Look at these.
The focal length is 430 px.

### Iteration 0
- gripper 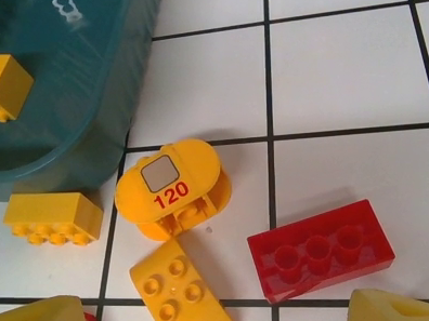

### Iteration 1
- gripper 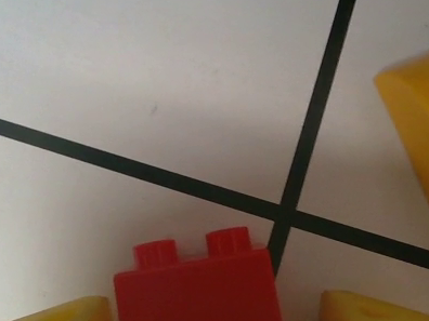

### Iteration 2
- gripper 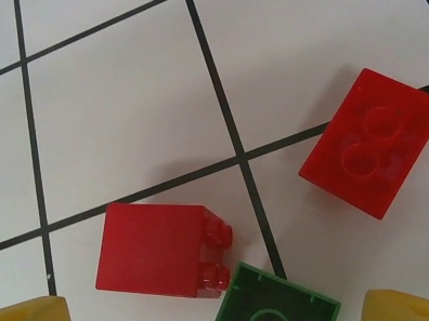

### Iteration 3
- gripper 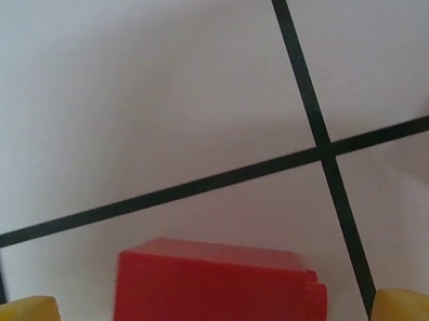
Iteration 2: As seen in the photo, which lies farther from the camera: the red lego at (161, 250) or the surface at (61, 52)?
surface at (61, 52)
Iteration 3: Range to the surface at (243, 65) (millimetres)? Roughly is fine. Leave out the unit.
120
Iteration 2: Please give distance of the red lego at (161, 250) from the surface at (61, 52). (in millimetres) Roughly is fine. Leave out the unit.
139
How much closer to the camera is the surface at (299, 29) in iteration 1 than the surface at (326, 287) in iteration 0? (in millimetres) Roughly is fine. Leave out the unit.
119
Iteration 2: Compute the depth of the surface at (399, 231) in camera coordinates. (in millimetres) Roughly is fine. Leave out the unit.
161
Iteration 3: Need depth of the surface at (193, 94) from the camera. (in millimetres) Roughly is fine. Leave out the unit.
121
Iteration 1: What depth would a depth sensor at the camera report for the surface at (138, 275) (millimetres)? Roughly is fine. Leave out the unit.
85
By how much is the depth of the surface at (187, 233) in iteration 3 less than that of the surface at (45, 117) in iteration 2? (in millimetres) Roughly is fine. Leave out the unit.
104
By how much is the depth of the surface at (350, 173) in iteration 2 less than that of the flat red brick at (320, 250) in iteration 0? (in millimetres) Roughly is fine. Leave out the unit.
60
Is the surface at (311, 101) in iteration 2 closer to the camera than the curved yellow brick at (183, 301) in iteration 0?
yes
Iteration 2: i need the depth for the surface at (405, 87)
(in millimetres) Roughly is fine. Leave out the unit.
152
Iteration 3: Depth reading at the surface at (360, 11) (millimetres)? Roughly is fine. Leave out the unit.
117
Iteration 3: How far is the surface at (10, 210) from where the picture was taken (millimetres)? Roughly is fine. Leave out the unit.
124
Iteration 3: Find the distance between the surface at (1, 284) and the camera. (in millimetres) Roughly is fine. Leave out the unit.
122
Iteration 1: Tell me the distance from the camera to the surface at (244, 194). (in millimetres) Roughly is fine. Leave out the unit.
100
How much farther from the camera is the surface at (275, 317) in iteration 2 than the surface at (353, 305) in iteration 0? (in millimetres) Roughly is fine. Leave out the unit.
36
